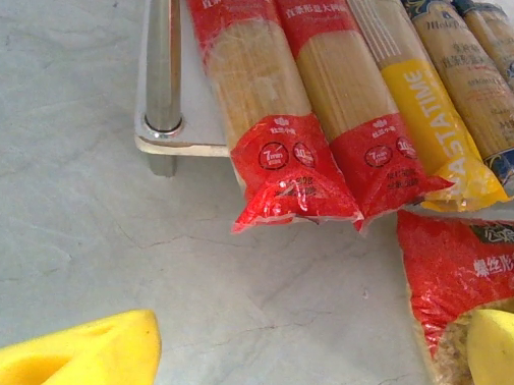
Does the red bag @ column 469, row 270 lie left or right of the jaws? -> Right.
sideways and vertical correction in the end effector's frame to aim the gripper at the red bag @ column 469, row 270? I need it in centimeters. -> Right by 13.3 cm and down by 14.2 cm.
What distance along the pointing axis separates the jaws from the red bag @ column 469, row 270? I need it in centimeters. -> 19.9 cm.
